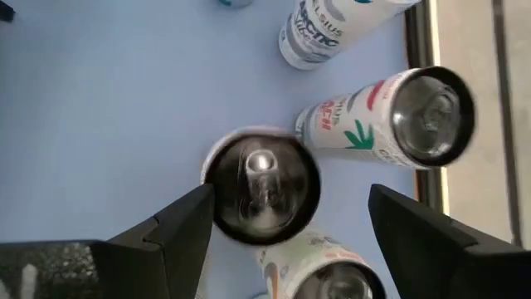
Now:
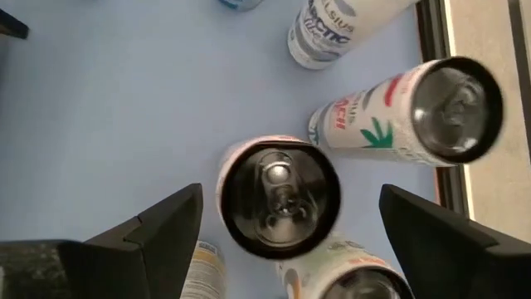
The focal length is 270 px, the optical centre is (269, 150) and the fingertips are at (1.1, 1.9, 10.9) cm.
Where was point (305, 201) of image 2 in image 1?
[286, 192]
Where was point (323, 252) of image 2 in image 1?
[302, 246]
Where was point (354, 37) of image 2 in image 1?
[343, 41]
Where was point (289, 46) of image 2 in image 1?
[280, 46]
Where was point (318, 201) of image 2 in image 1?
[298, 193]
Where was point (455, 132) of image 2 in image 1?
[431, 137]
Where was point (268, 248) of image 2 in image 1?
[248, 236]
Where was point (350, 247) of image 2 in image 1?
[328, 243]
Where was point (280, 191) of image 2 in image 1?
[262, 180]
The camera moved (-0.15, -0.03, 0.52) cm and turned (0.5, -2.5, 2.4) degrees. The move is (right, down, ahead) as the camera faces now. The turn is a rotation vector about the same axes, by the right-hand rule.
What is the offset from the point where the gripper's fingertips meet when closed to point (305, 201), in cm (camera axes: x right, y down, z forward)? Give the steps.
Match in image 1: (286, 192)
Lens distortion: small
Corrected for the turn = (286, 192) rotated by (-0.5, 2.5, -2.4) degrees = (300, 194)
Shift in y = 194 − 201 = -7 px, too small to triangulate
Depth ≈ 11.8 cm
Right of the camera = (x − centre x) × depth / focal length = (305 − 269) × 11.8 / 270 = 1.6 cm
Down from the camera = (y − centre y) × depth / focal length = (201 − 150) × 11.8 / 270 = 2.2 cm
Offset = (right, down, depth) − fingertips = (1.6, 2.2, 11.8) − (1.1, 1.9, 10.9) = (0.5, 0.3, 0.9) cm
Between the fingers? maybe
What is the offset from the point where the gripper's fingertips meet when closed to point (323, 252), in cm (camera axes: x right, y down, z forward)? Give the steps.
Match in image 1: (302, 246)
Lens distortion: small
Corrected for the turn = (302, 246) rotated by (-0.5, 2.5, -2.4) degrees = (318, 248)
Shift in x = 318 − 323 = -5 px, too small to triangulate
Depth ≈ 14.6 cm
Right of the camera = (x − centre x) × depth / focal length = (323 − 269) × 14.6 / 270 = 2.9 cm
Down from the camera = (y − centre y) × depth / focal length = (252 − 150) × 14.6 / 270 = 5.5 cm
Offset = (right, down, depth) − fingertips = (2.9, 5.5, 14.6) − (1.1, 1.9, 10.9) = (1.8, 3.6, 3.7) cm
Between the fingers? no
